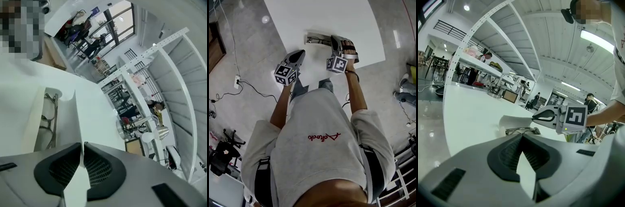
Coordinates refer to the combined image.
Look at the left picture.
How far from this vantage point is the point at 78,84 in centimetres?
32.6

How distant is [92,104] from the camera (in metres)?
0.344

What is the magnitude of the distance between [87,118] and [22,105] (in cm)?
20.4

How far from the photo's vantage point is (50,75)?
18.4 centimetres

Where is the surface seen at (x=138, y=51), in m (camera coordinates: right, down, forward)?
(2.773, -3.797, 4.821)

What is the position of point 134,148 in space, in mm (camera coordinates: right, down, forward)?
(206, 273, 418)

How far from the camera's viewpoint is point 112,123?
18.23 inches

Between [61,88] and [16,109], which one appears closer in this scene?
[16,109]

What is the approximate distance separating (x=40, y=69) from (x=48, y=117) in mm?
165

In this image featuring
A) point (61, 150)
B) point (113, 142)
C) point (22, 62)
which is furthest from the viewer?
point (113, 142)

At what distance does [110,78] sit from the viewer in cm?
66.1

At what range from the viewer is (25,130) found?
70 mm

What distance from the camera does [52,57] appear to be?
1.205 meters

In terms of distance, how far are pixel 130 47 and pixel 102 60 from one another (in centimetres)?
254.9

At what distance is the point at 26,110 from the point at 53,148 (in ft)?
0.311

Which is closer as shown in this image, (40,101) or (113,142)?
(40,101)

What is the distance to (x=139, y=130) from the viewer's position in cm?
123.8

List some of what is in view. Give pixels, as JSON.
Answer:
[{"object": "raised lid", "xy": [75, 122]}]
